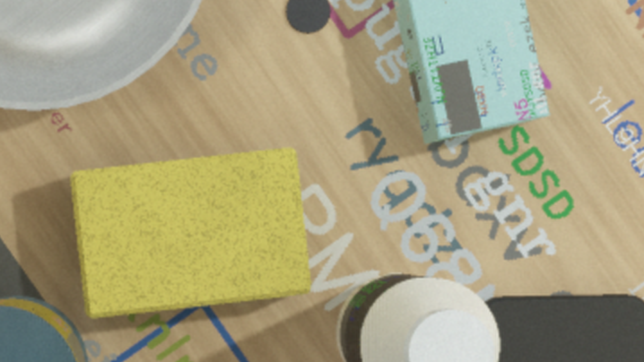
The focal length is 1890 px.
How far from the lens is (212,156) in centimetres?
76.3

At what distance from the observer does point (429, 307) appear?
682 mm

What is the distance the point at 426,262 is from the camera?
803 millimetres

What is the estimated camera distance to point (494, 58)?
76.9cm

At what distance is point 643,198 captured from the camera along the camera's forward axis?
81.3 cm
